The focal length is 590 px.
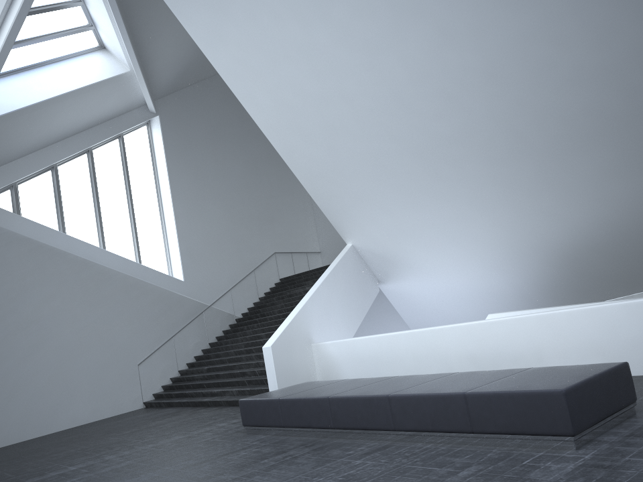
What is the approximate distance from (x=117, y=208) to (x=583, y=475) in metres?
17.1

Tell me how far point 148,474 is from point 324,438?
2.39m

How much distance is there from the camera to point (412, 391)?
7.21 metres

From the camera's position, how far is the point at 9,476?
976 cm

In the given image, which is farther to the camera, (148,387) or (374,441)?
(148,387)

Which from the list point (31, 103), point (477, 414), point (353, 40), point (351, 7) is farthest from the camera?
point (31, 103)

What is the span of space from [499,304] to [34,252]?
41.9 feet

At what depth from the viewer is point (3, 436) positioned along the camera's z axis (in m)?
14.2

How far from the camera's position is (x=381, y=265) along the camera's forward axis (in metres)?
18.4

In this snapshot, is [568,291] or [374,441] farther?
[568,291]

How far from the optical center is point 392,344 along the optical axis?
12298 mm

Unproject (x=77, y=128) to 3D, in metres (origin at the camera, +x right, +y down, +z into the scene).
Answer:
(-7.17, -3.31, 17.61)

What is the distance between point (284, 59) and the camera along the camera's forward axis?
12.0m

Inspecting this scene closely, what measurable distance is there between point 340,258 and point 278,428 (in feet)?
28.0

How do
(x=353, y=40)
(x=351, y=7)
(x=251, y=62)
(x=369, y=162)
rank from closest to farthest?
(x=351, y=7)
(x=353, y=40)
(x=251, y=62)
(x=369, y=162)

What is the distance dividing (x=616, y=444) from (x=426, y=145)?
302 inches

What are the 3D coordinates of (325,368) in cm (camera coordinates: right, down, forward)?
(10, 300, 1398)

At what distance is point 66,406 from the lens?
15.7m

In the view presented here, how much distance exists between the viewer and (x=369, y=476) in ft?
19.4

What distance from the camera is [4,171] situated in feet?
51.6

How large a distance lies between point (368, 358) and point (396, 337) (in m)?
1.01

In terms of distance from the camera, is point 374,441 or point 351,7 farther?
point 351,7

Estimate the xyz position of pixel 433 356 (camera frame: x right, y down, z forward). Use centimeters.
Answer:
(217, 224, 1149)
